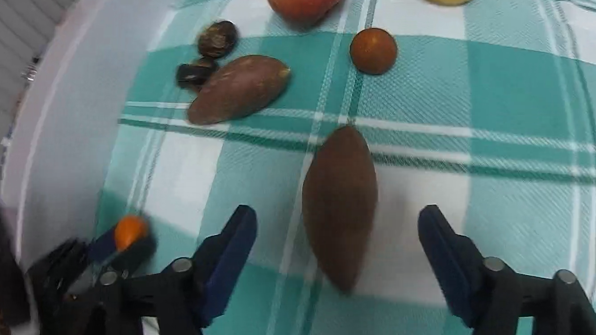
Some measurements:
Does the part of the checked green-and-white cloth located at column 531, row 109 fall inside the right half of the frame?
yes
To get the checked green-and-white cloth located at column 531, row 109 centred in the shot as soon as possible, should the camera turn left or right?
right
